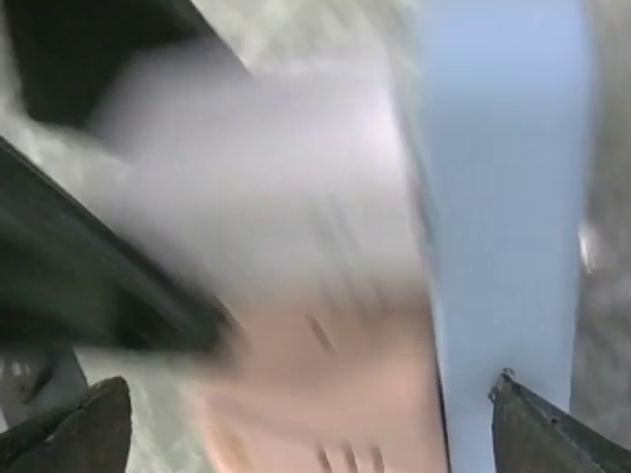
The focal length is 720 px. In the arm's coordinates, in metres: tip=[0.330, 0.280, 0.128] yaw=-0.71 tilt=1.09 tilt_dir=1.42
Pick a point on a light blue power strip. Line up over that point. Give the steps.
Light blue power strip: pixel (503, 37)
Where the gripper would land: (323, 392)
Error right in the picture ≈ 0.052 m
Error up in the picture ≈ 0.059 m
Picture right, in the arm's axes = (cos(yaw), sin(yaw)) = (cos(-0.71), sin(-0.71)) = (0.758, -0.652)
Picture up, in the arm's axes = (-sin(yaw), cos(yaw)) = (0.652, 0.758)
Move = error right · picture right + error up · picture up = 0.052 · (0.758, -0.652) + 0.059 · (0.652, 0.758) = (0.078, 0.011) m
Goal = tip + move = (0.330, 0.280) + (0.078, 0.011) = (0.408, 0.291) m
Length of the move = √(0.078² + 0.011²) = 0.079 m
Lined up to begin with (within 0.02 m)? 0.079 ≥ 0.02, so no
